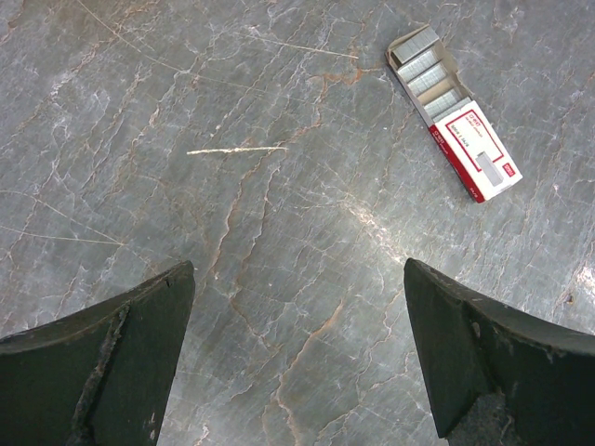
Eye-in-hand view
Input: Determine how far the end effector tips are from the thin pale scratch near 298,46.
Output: 19.1 cm
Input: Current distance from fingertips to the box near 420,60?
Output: 21.5 cm
